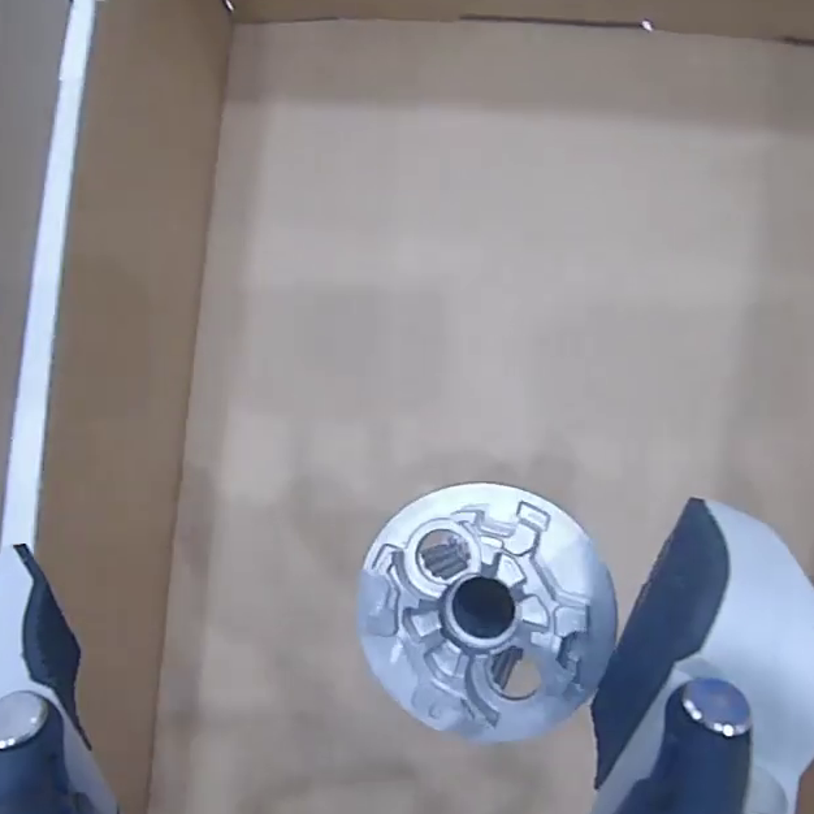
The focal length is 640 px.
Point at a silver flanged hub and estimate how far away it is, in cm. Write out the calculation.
Position in the image: (484, 622)
Opposite edges: (359, 612), (615, 612)
Size in pixels = 615 − 359 = 256 px
True size ≈ 4.3 cm
Distance from the camera = focal length × true size / size in pixels = 640 × 4.3 / 256 = 10.8 cm
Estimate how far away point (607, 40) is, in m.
0.176
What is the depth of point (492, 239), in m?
0.187
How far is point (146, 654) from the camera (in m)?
0.199
